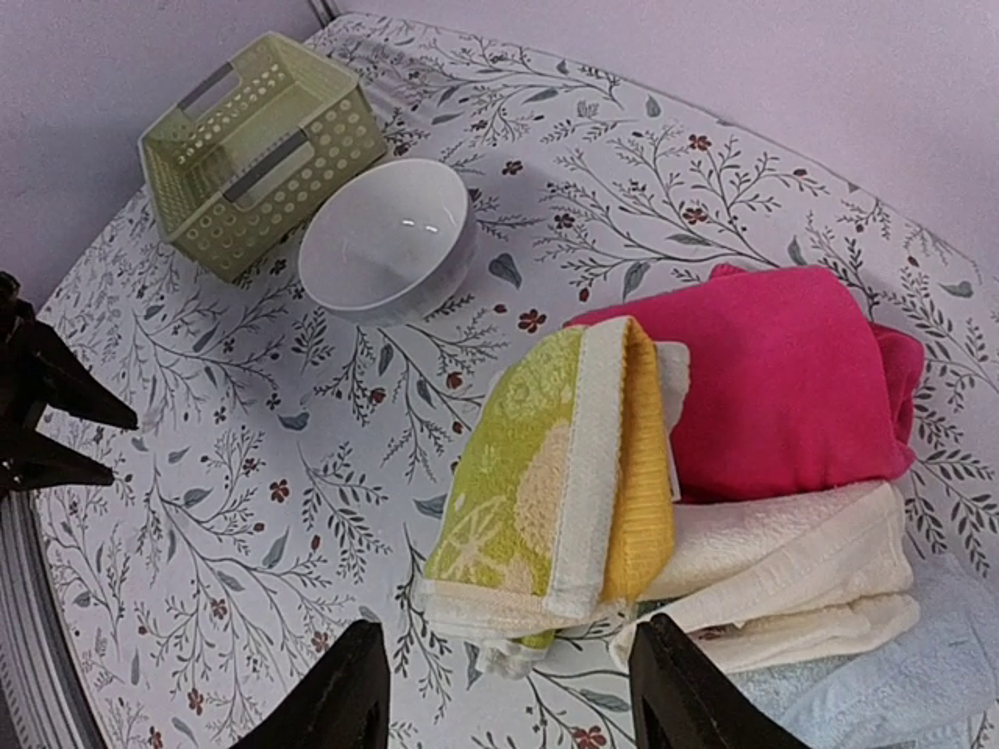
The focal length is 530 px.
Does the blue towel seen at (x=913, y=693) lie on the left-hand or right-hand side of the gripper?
right
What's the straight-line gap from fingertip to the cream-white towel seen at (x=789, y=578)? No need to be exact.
approx. 14 cm
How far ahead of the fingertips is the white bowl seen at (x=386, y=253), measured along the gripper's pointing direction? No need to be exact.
approx. 30 cm
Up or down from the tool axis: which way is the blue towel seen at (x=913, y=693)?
down
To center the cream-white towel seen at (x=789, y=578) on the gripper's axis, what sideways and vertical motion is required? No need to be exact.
right by 11 cm, down by 6 cm
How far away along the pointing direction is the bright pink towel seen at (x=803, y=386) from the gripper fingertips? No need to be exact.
approx. 13 cm
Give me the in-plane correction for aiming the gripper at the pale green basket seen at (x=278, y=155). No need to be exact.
left by 17 cm, up by 8 cm
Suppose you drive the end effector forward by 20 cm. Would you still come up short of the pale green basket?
yes
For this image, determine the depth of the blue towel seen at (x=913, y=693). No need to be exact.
approx. 14 cm
